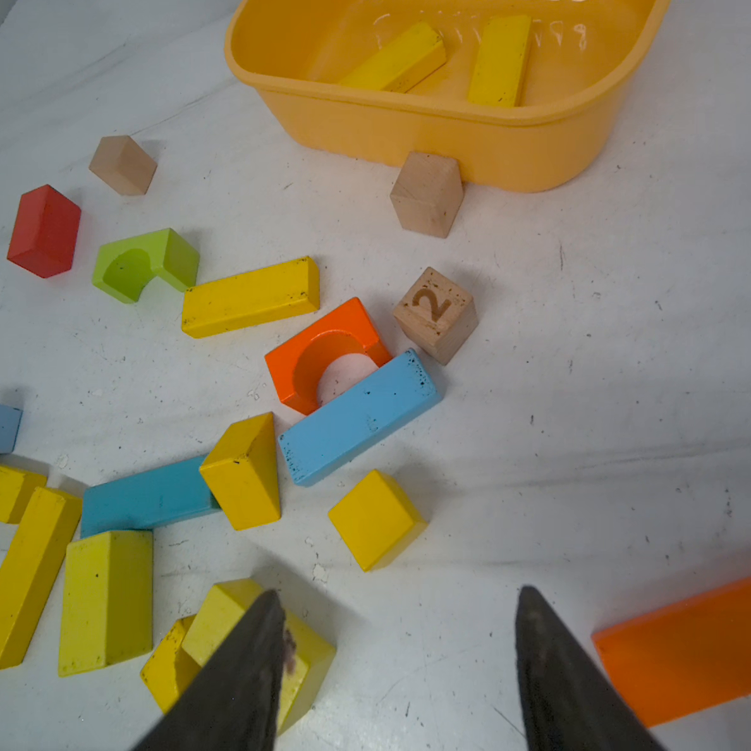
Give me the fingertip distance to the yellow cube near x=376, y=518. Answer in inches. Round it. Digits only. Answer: 4
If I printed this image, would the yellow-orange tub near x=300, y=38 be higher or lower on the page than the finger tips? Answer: Higher
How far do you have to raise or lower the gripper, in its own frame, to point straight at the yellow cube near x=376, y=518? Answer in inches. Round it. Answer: 2 down
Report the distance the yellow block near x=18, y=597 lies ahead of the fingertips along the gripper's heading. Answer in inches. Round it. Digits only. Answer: 4
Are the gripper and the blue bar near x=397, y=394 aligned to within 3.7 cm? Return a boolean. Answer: True
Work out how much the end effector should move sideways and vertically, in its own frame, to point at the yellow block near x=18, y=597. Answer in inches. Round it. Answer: 9 to the left, then 5 down
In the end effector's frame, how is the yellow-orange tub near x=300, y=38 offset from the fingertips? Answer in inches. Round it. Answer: 3 to the left, then 6 up, then 12 forward
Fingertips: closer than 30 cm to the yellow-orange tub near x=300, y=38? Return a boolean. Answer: False
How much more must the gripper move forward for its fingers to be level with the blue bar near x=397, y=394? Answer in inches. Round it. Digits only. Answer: 5
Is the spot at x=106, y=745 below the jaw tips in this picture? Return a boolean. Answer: True
